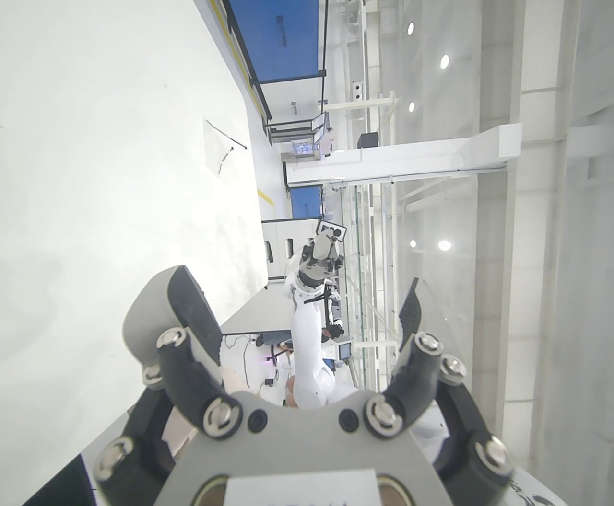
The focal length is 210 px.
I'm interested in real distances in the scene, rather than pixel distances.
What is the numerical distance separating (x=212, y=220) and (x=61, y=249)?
26.5cm

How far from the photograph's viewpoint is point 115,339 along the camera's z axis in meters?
0.197

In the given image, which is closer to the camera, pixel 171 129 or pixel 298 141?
pixel 171 129

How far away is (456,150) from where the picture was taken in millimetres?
2680

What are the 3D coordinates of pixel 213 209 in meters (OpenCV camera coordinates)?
(-0.170, -0.090, 0.421)

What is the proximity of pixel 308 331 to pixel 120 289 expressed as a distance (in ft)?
1.339

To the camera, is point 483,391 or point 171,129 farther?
point 483,391

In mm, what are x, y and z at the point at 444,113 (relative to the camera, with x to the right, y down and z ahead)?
(2008, -1949, 2926)

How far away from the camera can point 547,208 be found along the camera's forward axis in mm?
2199

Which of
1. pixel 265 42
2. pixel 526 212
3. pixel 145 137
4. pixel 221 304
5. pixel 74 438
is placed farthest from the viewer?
pixel 526 212

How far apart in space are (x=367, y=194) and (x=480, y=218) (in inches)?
77.28

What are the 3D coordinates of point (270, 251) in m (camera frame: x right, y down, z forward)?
(-0.157, -0.017, 1.171)

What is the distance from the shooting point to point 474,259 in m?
2.680

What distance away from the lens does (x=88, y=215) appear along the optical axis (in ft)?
0.580

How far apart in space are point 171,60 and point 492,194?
3355 mm

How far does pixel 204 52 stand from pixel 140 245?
0.425 meters

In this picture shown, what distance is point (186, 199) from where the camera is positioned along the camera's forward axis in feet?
1.089

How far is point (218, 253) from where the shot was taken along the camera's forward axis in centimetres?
42.2

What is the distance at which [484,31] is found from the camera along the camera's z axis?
7.921ft

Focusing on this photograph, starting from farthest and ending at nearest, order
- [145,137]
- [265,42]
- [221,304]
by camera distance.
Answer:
[265,42] > [221,304] > [145,137]

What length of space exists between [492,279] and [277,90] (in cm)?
335.8

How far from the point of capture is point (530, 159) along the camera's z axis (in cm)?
218.1

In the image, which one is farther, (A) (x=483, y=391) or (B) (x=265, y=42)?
(A) (x=483, y=391)
